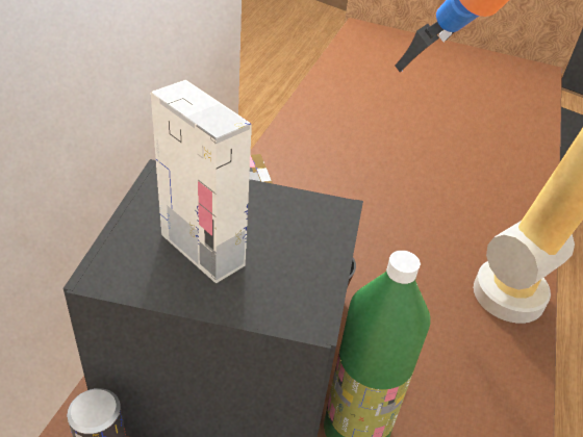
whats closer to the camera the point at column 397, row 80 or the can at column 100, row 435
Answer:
Looking at the point at column 397, row 80 and the can at column 100, row 435, what sits nearer the lens is the can at column 100, row 435.
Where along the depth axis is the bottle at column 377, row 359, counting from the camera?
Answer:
The depth at the bottle at column 377, row 359 is 63.5cm.
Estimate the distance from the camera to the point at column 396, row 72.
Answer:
Along the camera's viewing axis, the point at column 396, row 72 is 156.6cm out.
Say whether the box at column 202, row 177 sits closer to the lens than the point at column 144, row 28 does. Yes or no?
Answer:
Yes.
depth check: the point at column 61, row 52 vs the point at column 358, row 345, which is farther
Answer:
For the point at column 61, row 52 versus the point at column 358, row 345, the deeper object is the point at column 61, row 52.
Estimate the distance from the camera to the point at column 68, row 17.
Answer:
From the viewpoint of this photo, the point at column 68, row 17 is 114.2cm away.
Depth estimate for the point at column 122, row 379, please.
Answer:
From the lens, the point at column 122, row 379 is about 68.7cm away.
